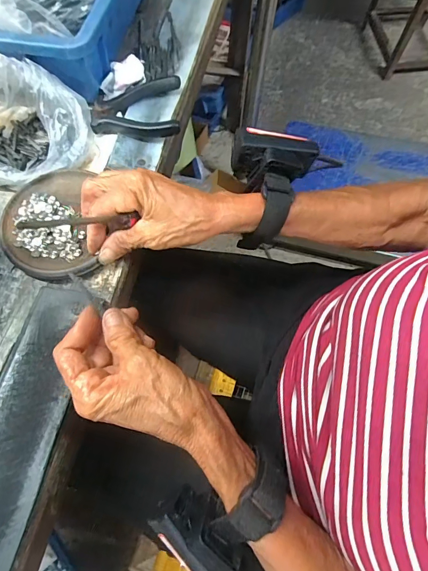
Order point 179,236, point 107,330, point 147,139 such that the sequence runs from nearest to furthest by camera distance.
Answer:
1. point 107,330
2. point 179,236
3. point 147,139

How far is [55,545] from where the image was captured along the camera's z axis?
69.4 centimetres

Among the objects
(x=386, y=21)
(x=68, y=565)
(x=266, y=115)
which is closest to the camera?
(x=68, y=565)

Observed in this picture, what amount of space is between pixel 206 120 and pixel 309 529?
119.4 centimetres

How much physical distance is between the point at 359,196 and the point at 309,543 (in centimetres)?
26.3

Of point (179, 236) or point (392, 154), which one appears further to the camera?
point (392, 154)

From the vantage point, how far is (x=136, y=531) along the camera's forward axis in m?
0.799

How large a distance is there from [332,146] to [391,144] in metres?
0.170

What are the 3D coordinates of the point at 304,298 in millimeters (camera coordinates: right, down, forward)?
(98, 15, 412)

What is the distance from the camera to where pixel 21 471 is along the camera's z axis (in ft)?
0.767

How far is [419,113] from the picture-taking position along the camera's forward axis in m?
1.325

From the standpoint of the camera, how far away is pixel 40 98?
361 millimetres

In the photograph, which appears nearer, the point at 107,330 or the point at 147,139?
the point at 107,330

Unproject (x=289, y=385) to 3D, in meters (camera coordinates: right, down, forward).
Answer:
(0.065, 0.088, 0.320)

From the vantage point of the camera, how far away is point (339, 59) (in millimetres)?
1438

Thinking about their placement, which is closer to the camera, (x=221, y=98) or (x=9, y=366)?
(x=9, y=366)

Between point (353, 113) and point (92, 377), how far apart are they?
138.8cm

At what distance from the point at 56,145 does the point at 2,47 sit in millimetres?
99

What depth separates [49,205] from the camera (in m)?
0.337

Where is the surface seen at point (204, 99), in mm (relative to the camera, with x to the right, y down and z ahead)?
(-34, -574, 1155)

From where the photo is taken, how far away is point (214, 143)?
4.078 feet

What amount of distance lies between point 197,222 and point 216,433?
0.500 ft

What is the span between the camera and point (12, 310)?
30.0 cm
